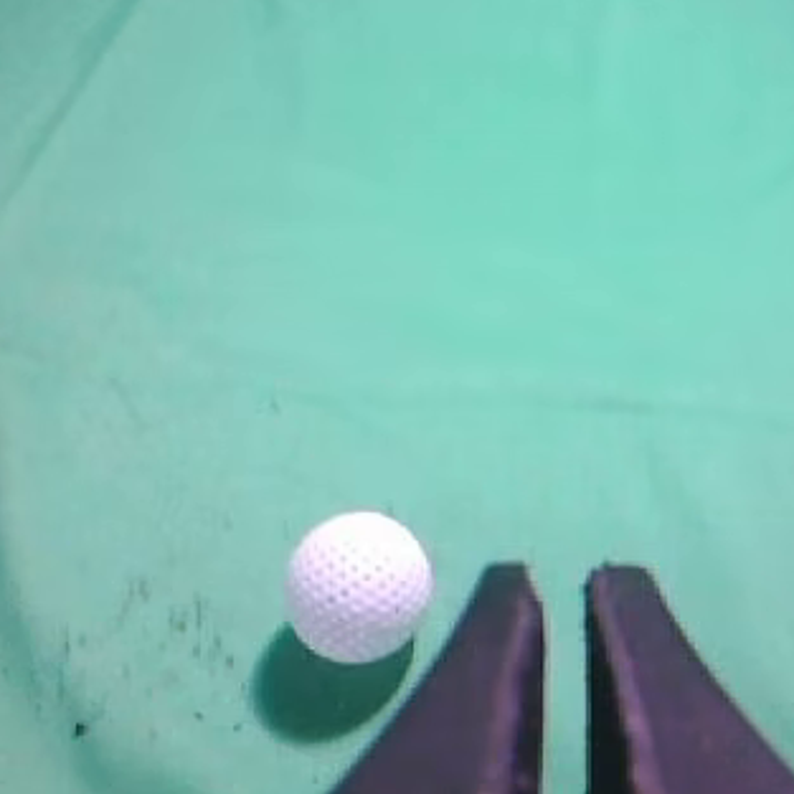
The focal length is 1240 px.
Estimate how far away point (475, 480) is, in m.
0.39
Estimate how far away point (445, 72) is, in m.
0.56
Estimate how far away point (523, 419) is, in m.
0.41
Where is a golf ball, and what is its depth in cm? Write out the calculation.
Pixel: (358, 587)
Edge pixels: (349, 512), (371, 663)
Apparent size = √((371 - 349)² + (663 - 512)²) = 153 px
Physical size ≈ 4.0 cm
Depth = focal length × physical size / apparent size = 1240 × 4.0 / 153 = 32.4 cm
